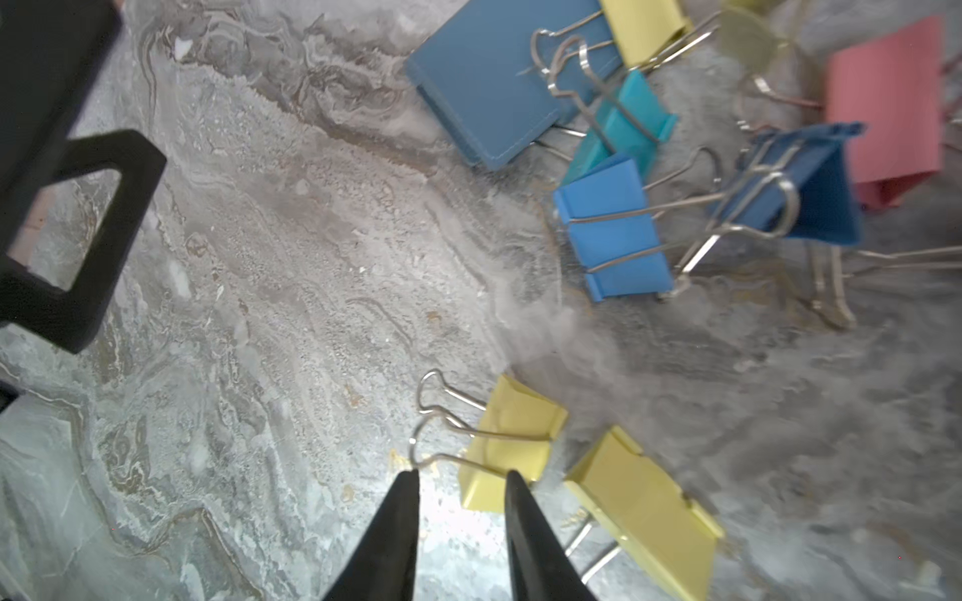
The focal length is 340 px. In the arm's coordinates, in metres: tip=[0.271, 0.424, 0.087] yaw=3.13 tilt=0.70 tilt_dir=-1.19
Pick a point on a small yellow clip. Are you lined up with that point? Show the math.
Small yellow clip: pixel (513, 447)
Where the gripper would land if it went straight down: (498, 448)
Offset right in the image ≈ 0.006 m
Offset up in the image ≈ -0.001 m
Image right, in the arm's axes = (cos(yaw), sin(yaw)) = (cos(3.13), sin(3.13)) = (-1.000, 0.012)
Image up, in the arm's axes = (-sin(yaw), cos(yaw)) = (-0.012, -1.000)
Move = offset right · image right + offset up · image up = 0.006 · (-1.000, 0.012) + (-0.001) · (-0.012, -1.000) = (-0.006, 0.001) m
Goal = tip + move = (0.271, 0.424) + (-0.006, 0.001) = (0.265, 0.425) m
Distance to move = √((-0.006)² + 0.001²) = 0.006 m
Lined up (within 0.02 m)? 0.006 < 0.02, so yes
